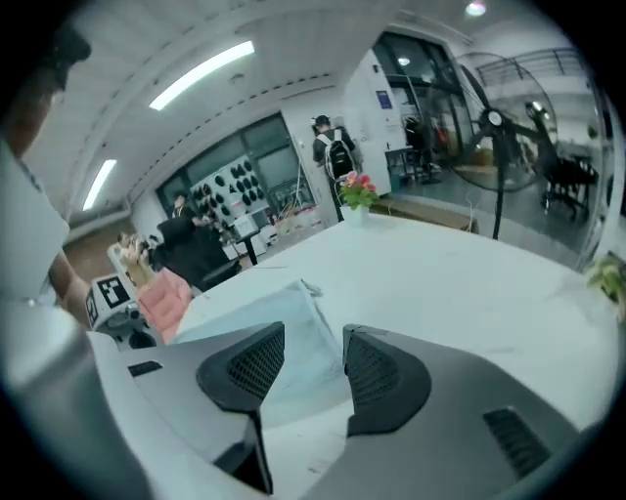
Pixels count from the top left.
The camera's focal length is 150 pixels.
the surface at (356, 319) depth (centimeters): 17.8
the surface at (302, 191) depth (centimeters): 305.9
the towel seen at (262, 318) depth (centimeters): 23.4
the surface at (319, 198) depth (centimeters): 250.9
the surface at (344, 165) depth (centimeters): 164.5
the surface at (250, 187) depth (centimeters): 296.4
